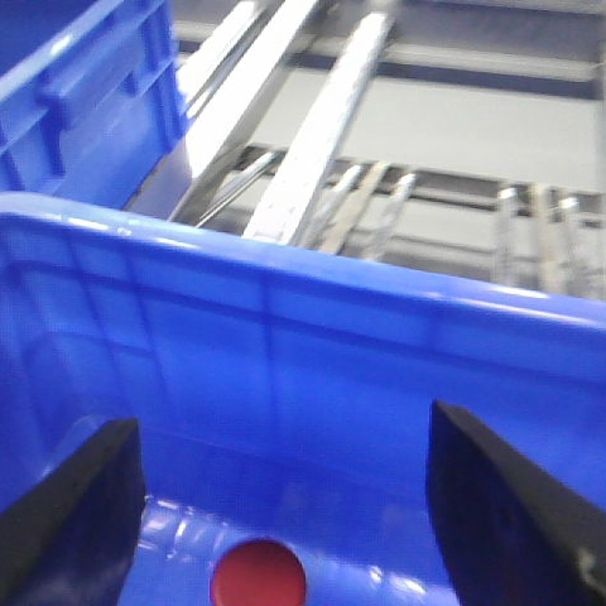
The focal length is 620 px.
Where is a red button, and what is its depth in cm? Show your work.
Location: (259, 573)
Edge pixels: (215, 572), (303, 572)
Size in the image = 303 - 215 = 88 px
Physical size ~ 3.4 cm
Depth = focal length * physical size / size in the image = 620 * 3.4 / 88 = 24.0 cm
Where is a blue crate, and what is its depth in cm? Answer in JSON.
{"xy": [279, 371], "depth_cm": 28.4}
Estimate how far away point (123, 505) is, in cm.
10.3
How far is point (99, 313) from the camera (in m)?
0.298
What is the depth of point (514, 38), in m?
0.716
